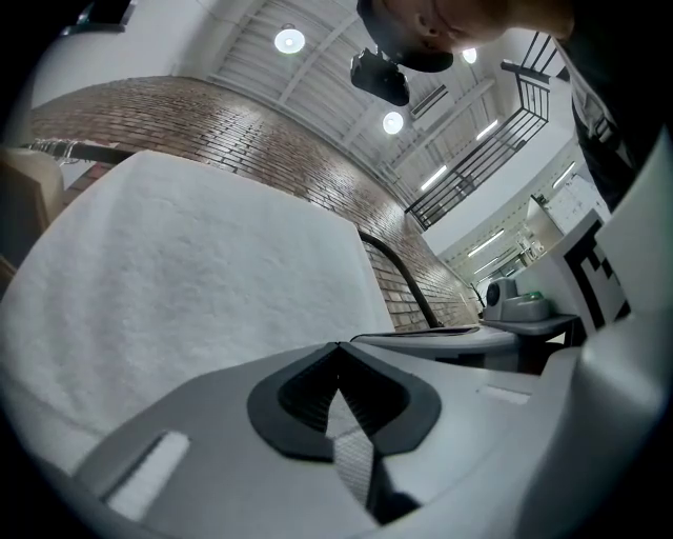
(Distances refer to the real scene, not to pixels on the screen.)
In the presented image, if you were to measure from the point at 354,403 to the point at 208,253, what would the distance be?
0.557ft

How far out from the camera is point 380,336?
0.114 meters

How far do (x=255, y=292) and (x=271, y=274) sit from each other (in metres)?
0.028

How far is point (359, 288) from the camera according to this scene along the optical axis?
9.14 inches

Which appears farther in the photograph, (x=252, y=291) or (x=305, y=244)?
(x=305, y=244)

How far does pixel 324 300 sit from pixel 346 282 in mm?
54

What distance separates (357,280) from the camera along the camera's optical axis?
9.47 inches

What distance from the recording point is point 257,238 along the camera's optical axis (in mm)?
167

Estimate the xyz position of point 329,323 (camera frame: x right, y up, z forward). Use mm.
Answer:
(-8, -59, 165)

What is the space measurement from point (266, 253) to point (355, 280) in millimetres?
134

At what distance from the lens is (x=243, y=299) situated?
0.403ft

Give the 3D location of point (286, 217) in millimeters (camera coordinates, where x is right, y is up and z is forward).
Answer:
(-75, 76, 223)

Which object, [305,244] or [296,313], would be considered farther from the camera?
[305,244]

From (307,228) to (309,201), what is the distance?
2.036 feet

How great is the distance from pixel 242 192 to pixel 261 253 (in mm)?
111

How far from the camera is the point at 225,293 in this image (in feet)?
0.378

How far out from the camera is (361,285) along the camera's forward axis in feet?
0.788

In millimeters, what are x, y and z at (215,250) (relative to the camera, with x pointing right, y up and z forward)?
(-115, 18, 127)

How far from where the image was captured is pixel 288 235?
20.4 centimetres

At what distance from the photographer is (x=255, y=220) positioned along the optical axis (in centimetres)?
18.1
